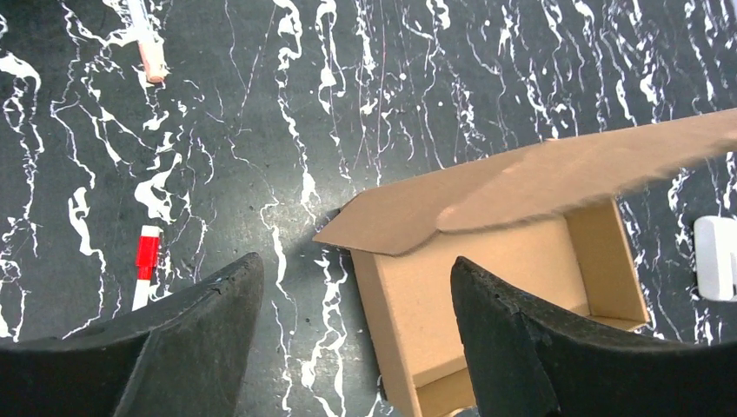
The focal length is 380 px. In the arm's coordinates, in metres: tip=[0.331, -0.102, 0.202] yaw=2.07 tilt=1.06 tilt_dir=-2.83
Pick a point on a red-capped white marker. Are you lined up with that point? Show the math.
Red-capped white marker: pixel (147, 255)
Where the gripper would land if it went straight down: (289, 263)
Error right in the image: about -0.110 m
Error up in the image: about 0.005 m
Image right, in the arm's axes = (cos(yaw), sin(yaw)) = (cos(2.07), sin(2.07)) = (-0.479, 0.878)
Image up, in the arm's axes = (-sin(yaw), cos(yaw)) = (-0.878, -0.479)
Move = error right * image right + error up * image up = -0.110 * (-0.479, 0.878) + 0.005 * (-0.878, -0.479) = (0.048, -0.099) m
New position = tip + move = (0.331, -0.102) + (0.048, -0.099) = (0.379, -0.201) m
Length of the move = sqrt(0.048^2 + (-0.099)^2) = 0.110 m
Lined up (within 0.02 m)? 0.110 >= 0.02, so no
